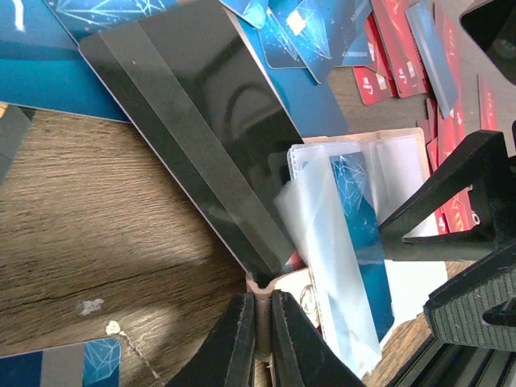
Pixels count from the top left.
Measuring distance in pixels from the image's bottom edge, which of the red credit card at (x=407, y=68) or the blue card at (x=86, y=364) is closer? The blue card
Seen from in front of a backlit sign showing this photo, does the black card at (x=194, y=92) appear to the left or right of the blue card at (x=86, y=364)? Right
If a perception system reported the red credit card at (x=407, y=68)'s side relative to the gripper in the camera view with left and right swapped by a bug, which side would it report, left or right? Left
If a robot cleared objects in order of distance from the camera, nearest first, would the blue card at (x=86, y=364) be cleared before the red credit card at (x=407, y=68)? Yes
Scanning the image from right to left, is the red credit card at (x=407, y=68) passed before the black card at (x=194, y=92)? Yes
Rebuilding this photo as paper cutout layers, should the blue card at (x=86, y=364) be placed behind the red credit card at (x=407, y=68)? No
